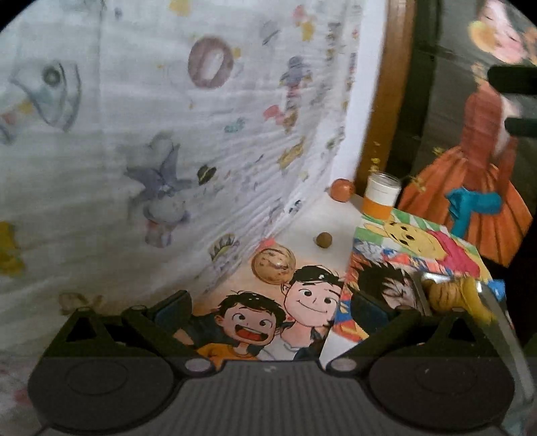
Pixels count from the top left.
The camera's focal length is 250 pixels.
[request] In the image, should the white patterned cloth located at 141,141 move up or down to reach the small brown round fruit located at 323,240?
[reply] down
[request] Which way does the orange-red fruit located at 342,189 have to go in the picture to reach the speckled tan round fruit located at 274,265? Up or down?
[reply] down
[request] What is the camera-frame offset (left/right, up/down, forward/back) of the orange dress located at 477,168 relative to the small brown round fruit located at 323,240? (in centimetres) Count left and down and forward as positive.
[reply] (-63.7, -23.9, +21.4)
